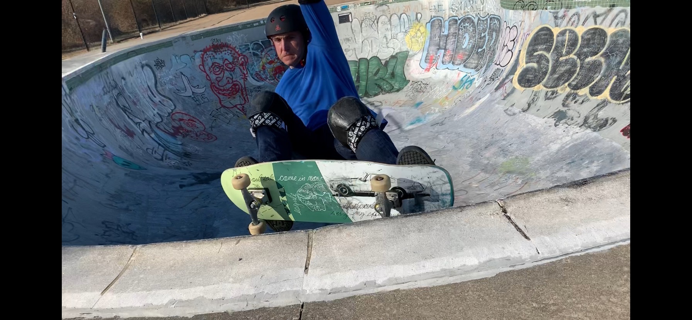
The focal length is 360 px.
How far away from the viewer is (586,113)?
5270mm

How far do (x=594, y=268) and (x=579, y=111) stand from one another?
426cm

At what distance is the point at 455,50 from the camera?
9945 millimetres

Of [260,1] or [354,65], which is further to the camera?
[260,1]

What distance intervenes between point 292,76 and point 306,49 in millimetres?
423

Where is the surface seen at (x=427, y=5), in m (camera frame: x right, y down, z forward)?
(2.56, -4.82, 11.25)

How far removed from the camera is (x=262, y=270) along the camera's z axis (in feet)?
7.25

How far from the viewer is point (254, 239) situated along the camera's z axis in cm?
253

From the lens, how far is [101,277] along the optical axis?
2.36 metres

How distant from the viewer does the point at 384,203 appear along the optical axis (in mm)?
2949

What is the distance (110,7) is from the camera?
76.9ft

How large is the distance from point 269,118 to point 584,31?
534cm

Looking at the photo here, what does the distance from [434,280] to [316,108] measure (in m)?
3.22

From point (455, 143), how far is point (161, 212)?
16.7 ft

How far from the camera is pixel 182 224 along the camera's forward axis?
5078mm

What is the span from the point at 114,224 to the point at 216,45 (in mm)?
7879

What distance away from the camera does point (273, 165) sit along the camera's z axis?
12.1 ft

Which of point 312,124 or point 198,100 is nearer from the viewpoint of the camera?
point 312,124

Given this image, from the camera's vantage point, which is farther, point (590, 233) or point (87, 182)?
point (87, 182)

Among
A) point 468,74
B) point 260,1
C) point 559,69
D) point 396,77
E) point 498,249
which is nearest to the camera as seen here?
point 498,249

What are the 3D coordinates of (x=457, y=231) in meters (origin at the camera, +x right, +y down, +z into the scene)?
(0.70, 0.45, 2.24)

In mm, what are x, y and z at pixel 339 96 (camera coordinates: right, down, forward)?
(-86, -858, 4852)

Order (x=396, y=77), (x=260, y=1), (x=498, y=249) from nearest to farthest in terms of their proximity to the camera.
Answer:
(x=498, y=249) → (x=396, y=77) → (x=260, y=1)
